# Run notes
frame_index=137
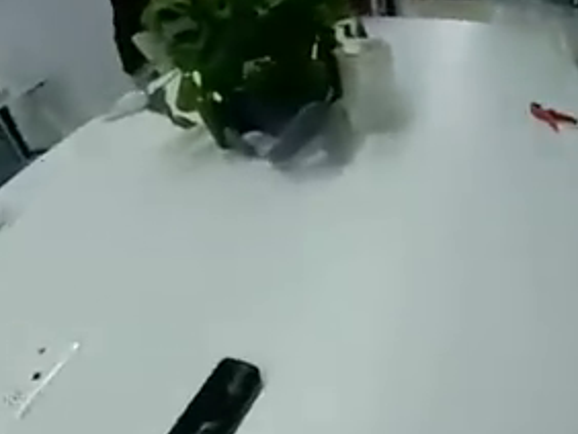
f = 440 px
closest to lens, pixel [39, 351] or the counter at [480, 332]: counter at [480, 332]
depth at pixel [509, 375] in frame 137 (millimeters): 287
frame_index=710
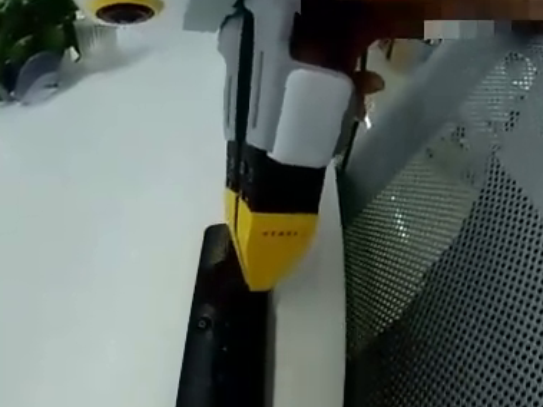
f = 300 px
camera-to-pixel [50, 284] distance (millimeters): 148
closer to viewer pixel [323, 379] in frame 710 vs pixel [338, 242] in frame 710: pixel [323, 379] in frame 710
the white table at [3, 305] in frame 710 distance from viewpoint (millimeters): 129
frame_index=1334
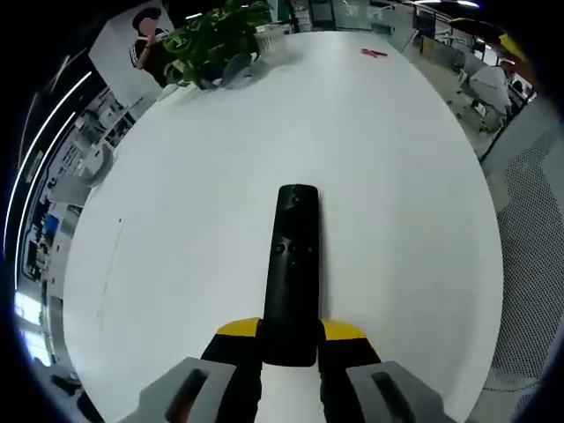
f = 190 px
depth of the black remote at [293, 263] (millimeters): 124
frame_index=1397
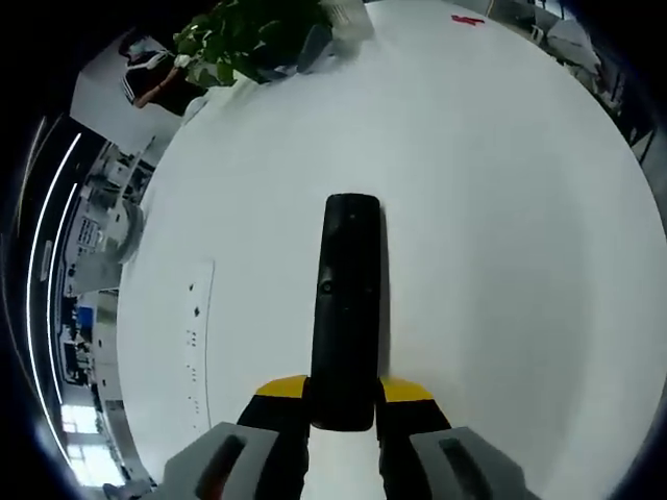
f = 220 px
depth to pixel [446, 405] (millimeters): 112
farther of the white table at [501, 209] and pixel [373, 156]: pixel [373, 156]
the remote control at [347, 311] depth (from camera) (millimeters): 121
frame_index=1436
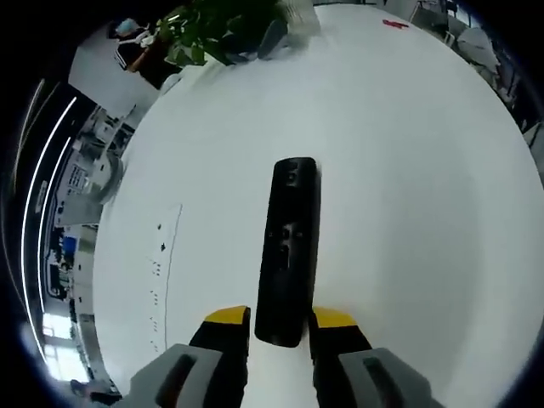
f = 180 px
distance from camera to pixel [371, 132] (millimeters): 150
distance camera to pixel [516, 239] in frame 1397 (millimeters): 119
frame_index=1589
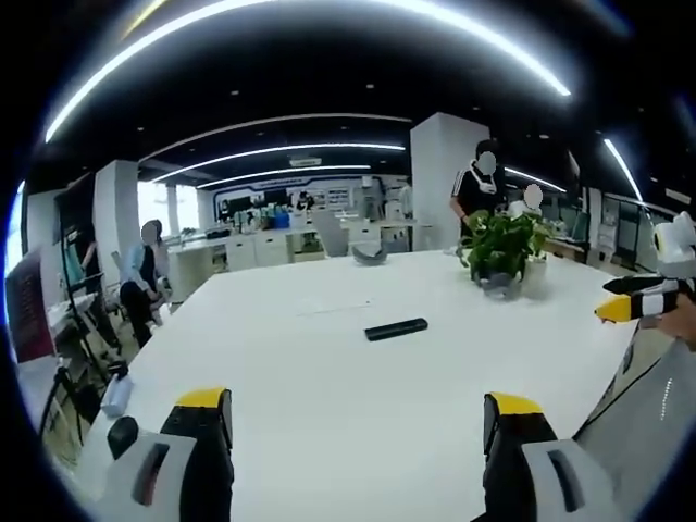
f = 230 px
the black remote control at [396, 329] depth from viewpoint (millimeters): 518
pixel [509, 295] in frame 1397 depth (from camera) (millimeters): 114
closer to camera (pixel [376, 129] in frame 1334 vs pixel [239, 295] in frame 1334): pixel [239, 295] in frame 1334
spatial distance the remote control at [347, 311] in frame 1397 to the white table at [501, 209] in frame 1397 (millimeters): 131
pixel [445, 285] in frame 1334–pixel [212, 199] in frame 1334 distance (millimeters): 270
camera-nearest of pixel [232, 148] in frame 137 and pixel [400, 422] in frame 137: pixel [400, 422] in frame 137
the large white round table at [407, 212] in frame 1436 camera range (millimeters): 121
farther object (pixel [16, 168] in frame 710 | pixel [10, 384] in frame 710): pixel [16, 168] in frame 710
